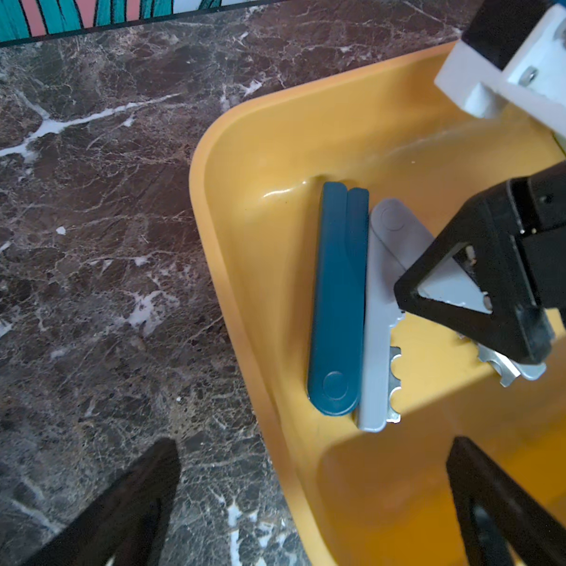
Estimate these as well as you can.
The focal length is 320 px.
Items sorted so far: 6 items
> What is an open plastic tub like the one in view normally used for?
It is normally used for holding or storing things.
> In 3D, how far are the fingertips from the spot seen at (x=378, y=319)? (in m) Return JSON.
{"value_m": 0.115}
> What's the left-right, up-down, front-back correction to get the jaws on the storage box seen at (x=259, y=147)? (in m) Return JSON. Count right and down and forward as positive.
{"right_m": -0.033, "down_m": -0.064, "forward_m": 0.152}
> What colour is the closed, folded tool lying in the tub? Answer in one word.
Blue
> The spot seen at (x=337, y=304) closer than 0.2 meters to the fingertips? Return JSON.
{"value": true}
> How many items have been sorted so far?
6 items
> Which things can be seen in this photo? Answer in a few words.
Tub, folding tools, marbled surface, robot grippers
